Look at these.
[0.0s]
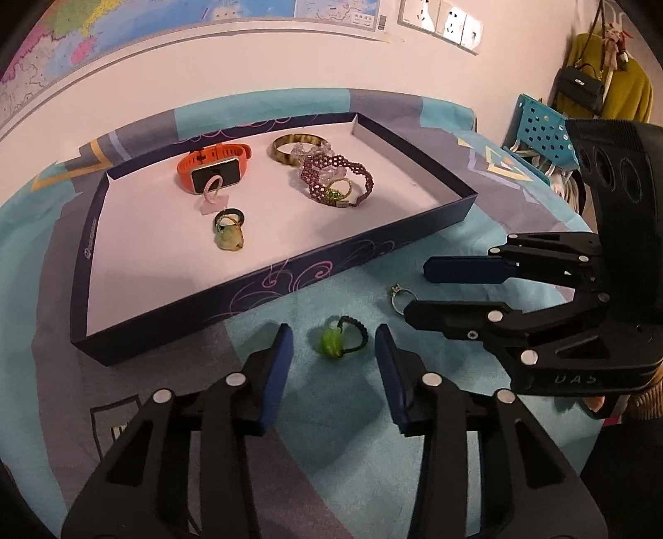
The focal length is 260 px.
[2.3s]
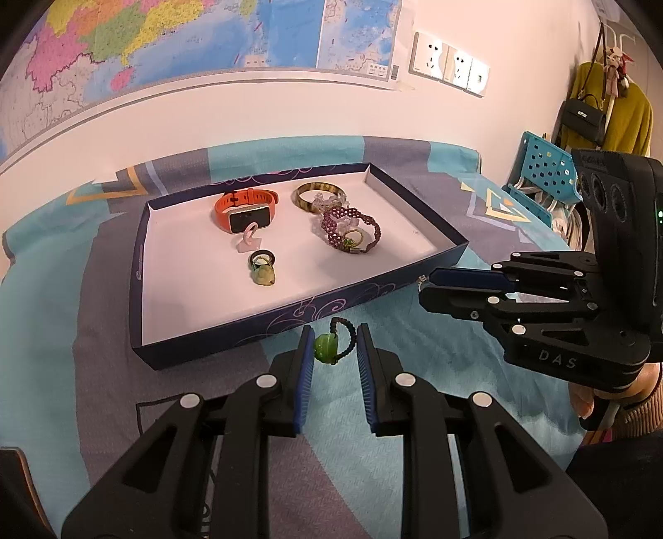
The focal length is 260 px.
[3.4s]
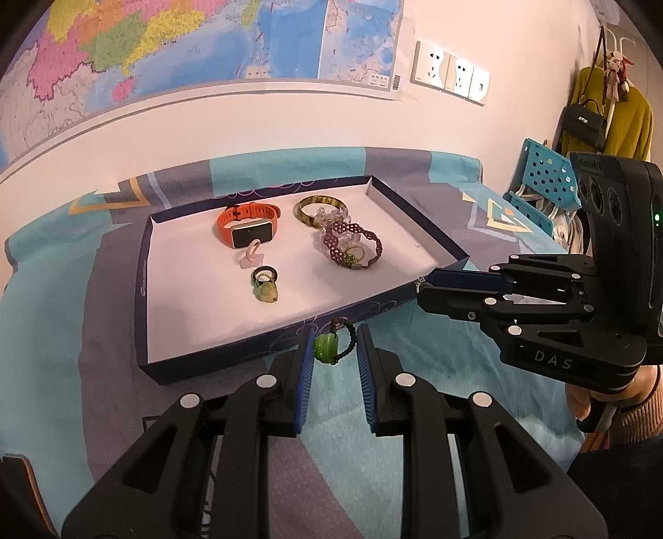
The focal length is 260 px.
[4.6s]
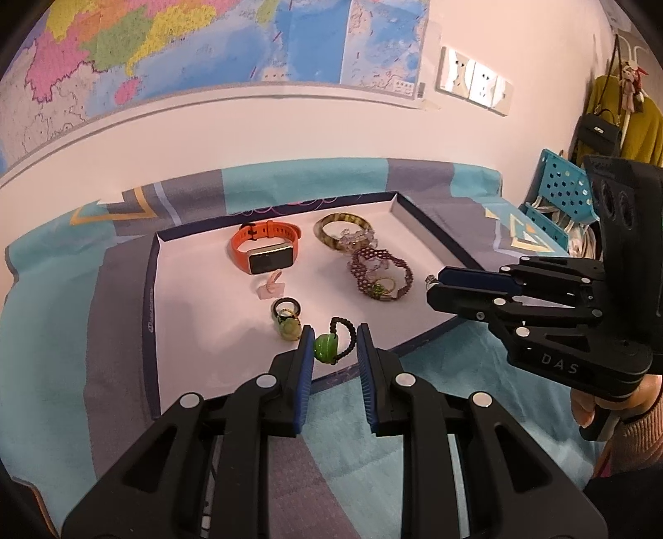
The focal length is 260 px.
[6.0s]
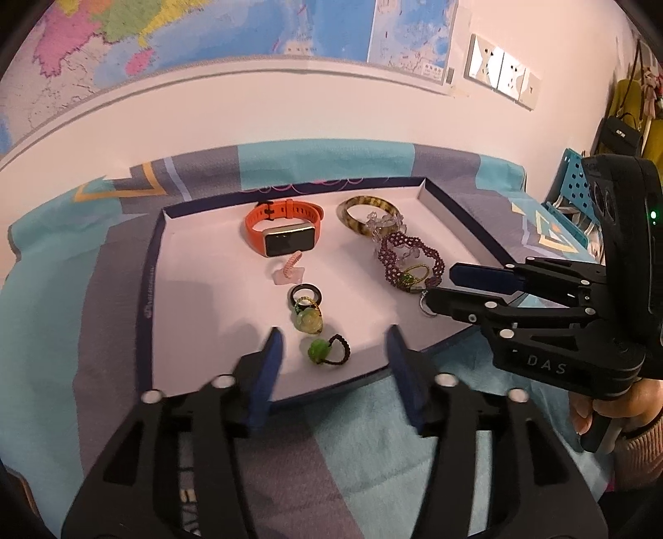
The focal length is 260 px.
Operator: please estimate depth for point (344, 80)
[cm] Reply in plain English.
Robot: Point (344, 80) appears at a camera distance of 25.9 cm.
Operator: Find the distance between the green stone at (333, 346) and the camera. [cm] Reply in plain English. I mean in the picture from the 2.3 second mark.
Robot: Looking through the camera, the green stone at (333, 346) is about 11.8 cm away.
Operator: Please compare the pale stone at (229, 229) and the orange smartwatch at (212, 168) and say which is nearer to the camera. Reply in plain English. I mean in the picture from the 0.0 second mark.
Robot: Between the pale stone at (229, 229) and the orange smartwatch at (212, 168), the one that comes first in depth is the pale stone.
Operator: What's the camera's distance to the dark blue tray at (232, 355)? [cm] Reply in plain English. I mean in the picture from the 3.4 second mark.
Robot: The picture puts the dark blue tray at (232, 355) at a depth of 14.9 cm.
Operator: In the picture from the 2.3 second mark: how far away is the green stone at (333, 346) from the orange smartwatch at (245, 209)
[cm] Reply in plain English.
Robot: The distance from the orange smartwatch at (245, 209) to the green stone at (333, 346) is 16.8 cm.
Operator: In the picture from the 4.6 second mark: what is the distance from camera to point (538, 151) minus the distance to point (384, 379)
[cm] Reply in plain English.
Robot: The distance from the camera to point (538, 151) exceeds that to point (384, 379) by 48.3 cm.
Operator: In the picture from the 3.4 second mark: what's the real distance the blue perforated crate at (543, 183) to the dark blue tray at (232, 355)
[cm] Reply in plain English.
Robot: Between the blue perforated crate at (543, 183) and the dark blue tray at (232, 355), the distance is 96.6 cm.
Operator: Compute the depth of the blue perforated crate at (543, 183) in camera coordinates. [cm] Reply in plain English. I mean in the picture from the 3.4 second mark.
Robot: The z-distance from the camera to the blue perforated crate at (543, 183) is 61.2 cm.
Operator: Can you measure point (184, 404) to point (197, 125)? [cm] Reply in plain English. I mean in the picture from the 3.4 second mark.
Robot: The straight-line distance between point (184, 404) and point (197, 125) is 34.3 cm.
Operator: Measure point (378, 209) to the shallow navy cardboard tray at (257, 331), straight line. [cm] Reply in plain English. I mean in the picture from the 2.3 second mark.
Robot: The distance separating point (378, 209) and the shallow navy cardboard tray at (257, 331) is roughly 21.4 cm.
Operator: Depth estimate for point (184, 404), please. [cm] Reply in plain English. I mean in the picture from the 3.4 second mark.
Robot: Point (184, 404) has a depth from the camera of 6.2 cm.
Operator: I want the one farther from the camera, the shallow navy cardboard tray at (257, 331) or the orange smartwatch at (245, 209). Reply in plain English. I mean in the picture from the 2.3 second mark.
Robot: Depth comparison of the shallow navy cardboard tray at (257, 331) and the orange smartwatch at (245, 209): the farther is the orange smartwatch.
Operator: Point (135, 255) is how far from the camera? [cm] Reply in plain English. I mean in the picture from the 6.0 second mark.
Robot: Looking through the camera, point (135, 255) is about 18.6 cm away.
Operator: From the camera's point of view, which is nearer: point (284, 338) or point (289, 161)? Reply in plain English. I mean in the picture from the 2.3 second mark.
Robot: Out of point (284, 338) and point (289, 161), closest to the camera is point (284, 338).
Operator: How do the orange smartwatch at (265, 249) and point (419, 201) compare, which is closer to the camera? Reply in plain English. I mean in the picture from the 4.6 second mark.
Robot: In the comparison between the orange smartwatch at (265, 249) and point (419, 201), the closer to the camera is the orange smartwatch at (265, 249).
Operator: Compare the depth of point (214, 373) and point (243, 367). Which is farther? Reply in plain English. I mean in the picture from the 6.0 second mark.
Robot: For point (214, 373) versus point (243, 367), the deeper object is point (214, 373).
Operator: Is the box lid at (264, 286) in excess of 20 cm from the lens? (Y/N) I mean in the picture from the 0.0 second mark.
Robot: N
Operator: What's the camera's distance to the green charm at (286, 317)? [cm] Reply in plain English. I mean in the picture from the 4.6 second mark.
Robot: From the lens, the green charm at (286, 317) is about 19.1 cm away.
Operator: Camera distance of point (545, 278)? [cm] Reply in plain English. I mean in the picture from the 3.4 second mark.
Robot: The distance between the lens and point (545, 278) is 12.8 cm.
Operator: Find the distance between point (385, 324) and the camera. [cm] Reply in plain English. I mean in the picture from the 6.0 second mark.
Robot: Point (385, 324) has a depth from the camera of 17.4 cm.
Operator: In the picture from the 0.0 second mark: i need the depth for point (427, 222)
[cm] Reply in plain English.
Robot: As far as I can tell, point (427, 222) is 16.9 cm from the camera.
